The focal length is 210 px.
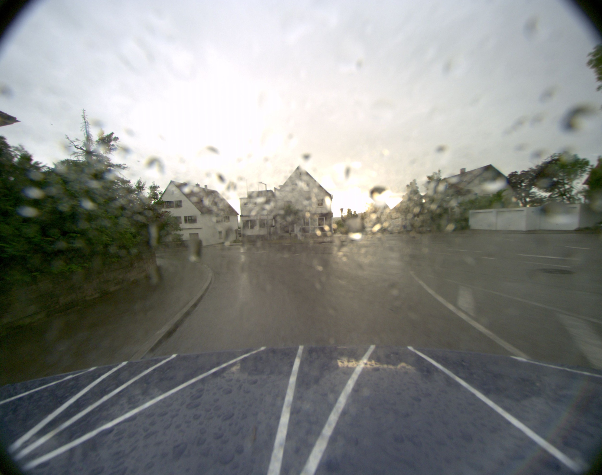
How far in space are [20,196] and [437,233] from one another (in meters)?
32.8

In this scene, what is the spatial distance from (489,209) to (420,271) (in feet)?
89.8

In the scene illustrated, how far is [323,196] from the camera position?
110ft

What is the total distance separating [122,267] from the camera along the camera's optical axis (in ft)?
24.3

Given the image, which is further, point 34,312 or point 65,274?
point 65,274

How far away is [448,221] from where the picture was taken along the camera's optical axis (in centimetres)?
2838

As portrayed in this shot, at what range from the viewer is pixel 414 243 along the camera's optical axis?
1682 cm

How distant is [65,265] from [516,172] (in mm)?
50450

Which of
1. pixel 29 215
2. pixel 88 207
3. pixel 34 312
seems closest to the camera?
pixel 34 312

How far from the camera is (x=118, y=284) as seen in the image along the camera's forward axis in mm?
7037

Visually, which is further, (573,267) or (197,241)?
(197,241)

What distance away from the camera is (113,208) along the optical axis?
7557mm

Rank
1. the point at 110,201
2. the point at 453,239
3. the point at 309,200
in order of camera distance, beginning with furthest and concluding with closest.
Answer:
the point at 309,200 → the point at 453,239 → the point at 110,201

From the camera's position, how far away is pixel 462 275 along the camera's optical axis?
6.37 m

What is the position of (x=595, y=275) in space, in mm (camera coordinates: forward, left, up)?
(5471, -7588, -912)

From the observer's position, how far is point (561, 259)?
7728mm

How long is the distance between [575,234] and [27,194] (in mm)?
36628

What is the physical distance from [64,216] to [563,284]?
1218cm

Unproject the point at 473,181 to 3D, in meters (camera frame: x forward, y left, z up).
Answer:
(34.43, -27.88, 9.59)

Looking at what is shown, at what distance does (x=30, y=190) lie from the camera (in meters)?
4.82

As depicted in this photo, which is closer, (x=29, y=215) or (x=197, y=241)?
(x=29, y=215)

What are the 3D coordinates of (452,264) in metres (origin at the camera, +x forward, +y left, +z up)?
(8.08, -5.74, -0.95)

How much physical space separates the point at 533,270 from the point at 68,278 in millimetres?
12807
